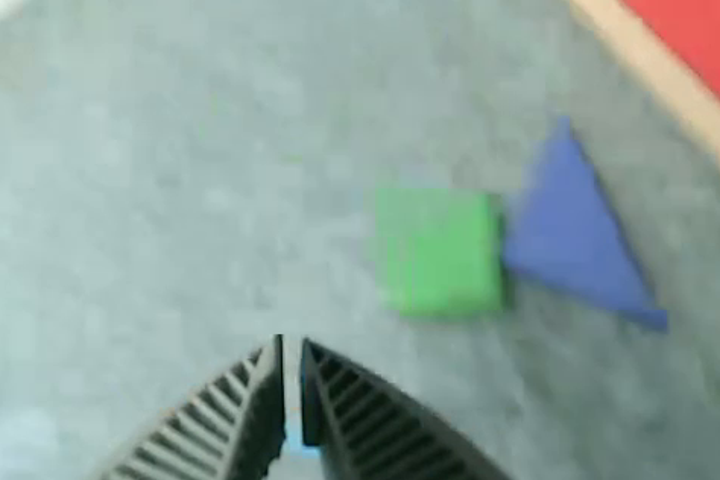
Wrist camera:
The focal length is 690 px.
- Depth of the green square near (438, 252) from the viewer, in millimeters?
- 210 mm
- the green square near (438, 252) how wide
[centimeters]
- 3.7 cm
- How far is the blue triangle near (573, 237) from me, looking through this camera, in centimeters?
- 19.5 cm
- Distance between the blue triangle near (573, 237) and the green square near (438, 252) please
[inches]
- 1.5 in
